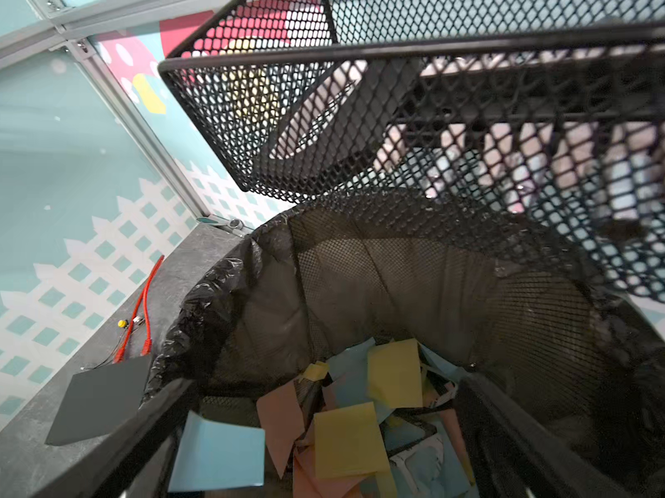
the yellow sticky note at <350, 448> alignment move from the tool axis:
Right: 26 millimetres / down: 246 millimetres.
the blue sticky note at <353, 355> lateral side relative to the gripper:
Right.
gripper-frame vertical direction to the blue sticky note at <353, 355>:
Down.
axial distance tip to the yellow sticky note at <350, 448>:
121 millimetres.
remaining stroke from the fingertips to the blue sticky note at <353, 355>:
220 millimetres.
